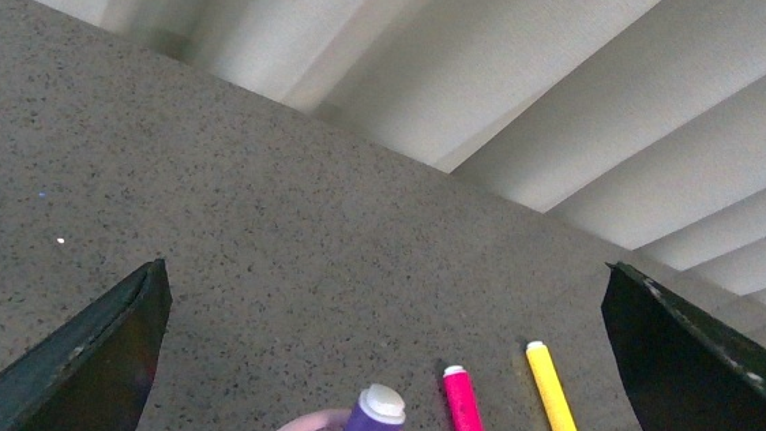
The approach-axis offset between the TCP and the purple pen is one centimetre.
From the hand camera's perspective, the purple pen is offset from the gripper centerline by six centimetres down.
